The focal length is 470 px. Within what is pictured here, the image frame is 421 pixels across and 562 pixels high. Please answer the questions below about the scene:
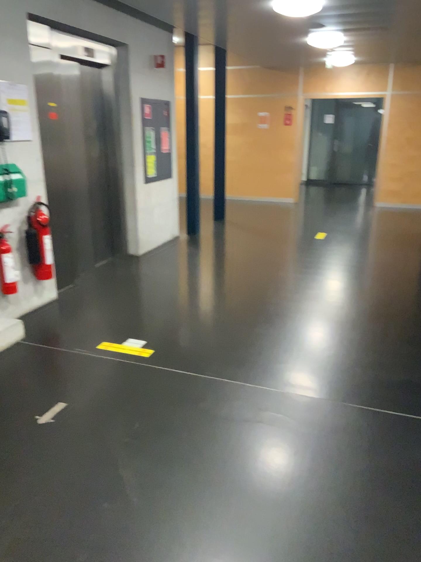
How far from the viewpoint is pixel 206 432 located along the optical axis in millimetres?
2371

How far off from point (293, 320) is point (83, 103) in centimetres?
300

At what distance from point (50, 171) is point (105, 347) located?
184 cm

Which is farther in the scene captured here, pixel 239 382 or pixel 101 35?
pixel 101 35

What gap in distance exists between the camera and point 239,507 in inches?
75.0

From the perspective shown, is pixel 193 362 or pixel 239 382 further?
pixel 193 362

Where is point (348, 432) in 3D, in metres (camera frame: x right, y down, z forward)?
(0.71, 0.80, 2.38)

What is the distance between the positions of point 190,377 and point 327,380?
0.84 metres

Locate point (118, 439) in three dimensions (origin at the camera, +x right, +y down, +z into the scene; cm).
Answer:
(-45, 81, 232)

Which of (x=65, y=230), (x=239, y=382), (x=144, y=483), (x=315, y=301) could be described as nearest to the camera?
(x=144, y=483)

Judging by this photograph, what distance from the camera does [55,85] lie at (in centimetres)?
431

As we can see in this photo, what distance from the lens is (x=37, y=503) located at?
6.33ft

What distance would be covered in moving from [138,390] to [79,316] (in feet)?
4.14

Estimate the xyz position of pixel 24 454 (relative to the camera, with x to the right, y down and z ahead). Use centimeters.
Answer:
(-88, 85, 221)

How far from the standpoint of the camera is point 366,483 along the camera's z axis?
2045 millimetres

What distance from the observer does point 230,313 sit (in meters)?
3.88

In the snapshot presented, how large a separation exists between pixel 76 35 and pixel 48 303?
7.71 ft

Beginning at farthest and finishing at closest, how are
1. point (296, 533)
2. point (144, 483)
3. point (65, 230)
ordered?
point (65, 230) > point (144, 483) > point (296, 533)

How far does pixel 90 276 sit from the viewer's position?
15.5 feet

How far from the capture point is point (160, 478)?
206 centimetres

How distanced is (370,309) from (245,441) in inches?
82.8

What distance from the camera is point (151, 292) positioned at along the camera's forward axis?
4383 mm

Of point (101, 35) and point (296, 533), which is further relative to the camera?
point (101, 35)
